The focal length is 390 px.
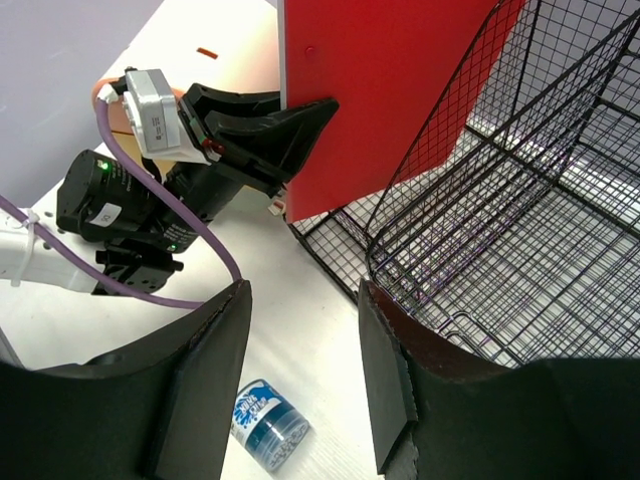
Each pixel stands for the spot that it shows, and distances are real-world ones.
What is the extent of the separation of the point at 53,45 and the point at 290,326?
633 millimetres

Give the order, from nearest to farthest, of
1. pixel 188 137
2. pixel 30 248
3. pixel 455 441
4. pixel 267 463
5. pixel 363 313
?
pixel 455 441 → pixel 363 313 → pixel 188 137 → pixel 30 248 → pixel 267 463

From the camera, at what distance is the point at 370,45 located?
327 mm

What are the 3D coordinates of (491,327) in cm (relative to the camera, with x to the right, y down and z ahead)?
(19.6, 10.0, 44.5)

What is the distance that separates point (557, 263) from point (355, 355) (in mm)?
264

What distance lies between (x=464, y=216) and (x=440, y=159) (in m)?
0.082

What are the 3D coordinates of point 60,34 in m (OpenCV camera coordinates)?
(-0.443, -0.351, 0.672)

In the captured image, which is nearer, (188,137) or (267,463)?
(188,137)

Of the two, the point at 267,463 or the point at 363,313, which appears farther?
the point at 267,463

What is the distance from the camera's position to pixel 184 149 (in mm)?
294

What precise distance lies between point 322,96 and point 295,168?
6.7 centimetres

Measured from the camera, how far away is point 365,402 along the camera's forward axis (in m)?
0.442

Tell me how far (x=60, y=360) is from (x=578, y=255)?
709 millimetres

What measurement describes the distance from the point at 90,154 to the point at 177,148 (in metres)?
0.080

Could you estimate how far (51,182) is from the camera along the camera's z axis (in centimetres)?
77.4

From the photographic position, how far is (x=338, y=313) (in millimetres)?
498

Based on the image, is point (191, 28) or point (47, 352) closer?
point (191, 28)

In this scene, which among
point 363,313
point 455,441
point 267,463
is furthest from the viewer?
point 267,463

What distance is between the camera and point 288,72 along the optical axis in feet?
1.015

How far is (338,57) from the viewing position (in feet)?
1.049

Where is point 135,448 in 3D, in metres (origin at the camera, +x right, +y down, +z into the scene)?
(-0.029, 0.033, 0.061)

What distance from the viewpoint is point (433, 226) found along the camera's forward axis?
0.521 m

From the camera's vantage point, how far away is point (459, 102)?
42.6 cm
